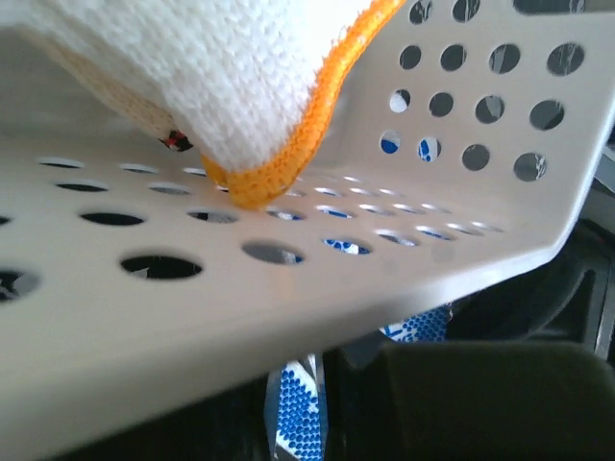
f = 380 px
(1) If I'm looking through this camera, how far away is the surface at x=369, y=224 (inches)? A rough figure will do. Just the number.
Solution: 3
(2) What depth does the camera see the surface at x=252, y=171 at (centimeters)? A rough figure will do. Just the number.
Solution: 6
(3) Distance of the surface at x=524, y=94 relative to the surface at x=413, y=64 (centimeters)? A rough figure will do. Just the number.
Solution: 4
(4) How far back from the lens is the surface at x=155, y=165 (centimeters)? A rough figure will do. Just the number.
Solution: 9
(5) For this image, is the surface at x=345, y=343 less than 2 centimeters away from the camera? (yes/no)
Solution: No.
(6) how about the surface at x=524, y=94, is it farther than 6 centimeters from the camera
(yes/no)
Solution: Yes.
